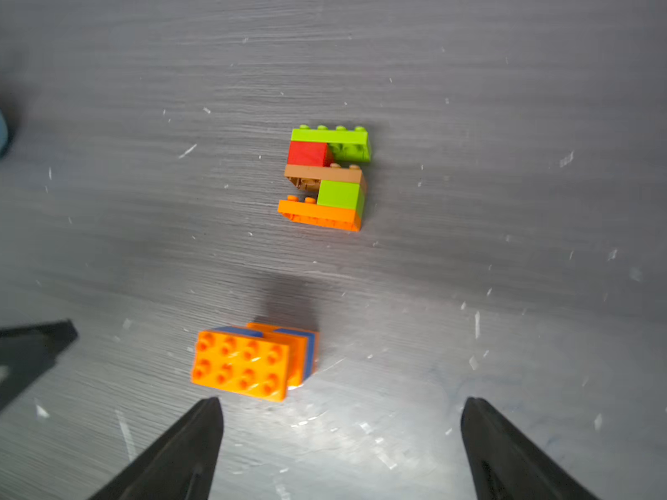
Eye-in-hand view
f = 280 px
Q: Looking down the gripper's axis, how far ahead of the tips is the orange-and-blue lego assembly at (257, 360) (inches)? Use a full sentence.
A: Along where the gripper points, the separation between its tips and the orange-and-blue lego assembly at (257, 360) is 2.4 in.
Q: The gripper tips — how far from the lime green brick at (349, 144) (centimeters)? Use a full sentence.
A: The lime green brick at (349, 144) sits 17.9 cm from the gripper's fingertips.
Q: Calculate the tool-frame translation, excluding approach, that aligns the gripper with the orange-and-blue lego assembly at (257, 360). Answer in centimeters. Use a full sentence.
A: The alignment correction needed for the orange-and-blue lego assembly at (257, 360) in the tool frame is 5.7 cm to the left and 4.3 cm down.
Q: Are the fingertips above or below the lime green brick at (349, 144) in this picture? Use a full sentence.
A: In the picture, the fingertips are below the lime green brick at (349, 144).
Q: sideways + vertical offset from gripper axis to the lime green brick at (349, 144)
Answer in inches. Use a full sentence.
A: The in-plane displacement from the gripper axis to the lime green brick at (349, 144) amounts to 0.1 in to the left and 2.3 in up.
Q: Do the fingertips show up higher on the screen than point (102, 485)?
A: Yes.
